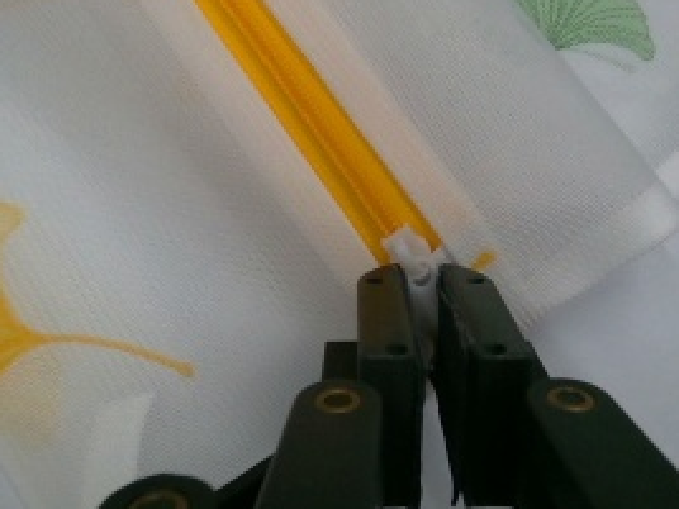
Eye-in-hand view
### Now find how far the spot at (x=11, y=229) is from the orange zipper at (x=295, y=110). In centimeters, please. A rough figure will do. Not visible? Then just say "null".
7

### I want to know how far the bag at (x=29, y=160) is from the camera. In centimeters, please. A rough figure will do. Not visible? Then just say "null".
13

